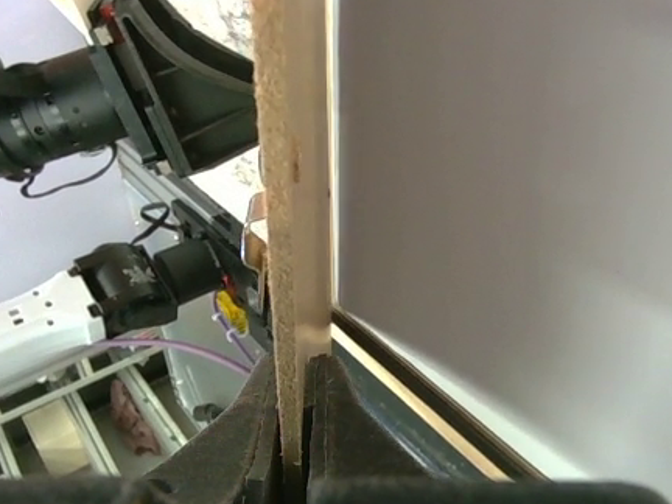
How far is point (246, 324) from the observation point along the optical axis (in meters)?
0.68

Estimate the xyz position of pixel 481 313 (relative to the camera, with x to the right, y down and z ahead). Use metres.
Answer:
(0.084, 0.036, 0.354)

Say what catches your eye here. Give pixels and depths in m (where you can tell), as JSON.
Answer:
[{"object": "board", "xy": [293, 142]}, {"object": "white sheet", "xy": [576, 142], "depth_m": 0.263}]

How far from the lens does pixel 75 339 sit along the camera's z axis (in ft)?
1.84

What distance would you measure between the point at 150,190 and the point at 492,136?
59.6 cm

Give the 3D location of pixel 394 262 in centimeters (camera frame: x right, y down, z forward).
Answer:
(3.9, 0.7, 40.7)

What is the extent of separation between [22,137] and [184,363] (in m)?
0.72

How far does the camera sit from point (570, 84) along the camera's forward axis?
0.838ft

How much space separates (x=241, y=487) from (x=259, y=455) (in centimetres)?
1.5

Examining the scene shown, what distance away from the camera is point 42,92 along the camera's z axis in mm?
350

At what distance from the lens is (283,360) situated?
0.306ft

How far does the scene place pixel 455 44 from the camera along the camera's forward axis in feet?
0.97

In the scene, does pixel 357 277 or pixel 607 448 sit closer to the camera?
pixel 607 448

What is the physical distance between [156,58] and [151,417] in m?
2.76

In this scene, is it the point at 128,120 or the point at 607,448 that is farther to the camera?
the point at 128,120

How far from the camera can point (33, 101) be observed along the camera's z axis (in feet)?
1.15

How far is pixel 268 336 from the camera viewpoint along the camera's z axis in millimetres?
630

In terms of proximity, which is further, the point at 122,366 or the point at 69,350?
the point at 122,366
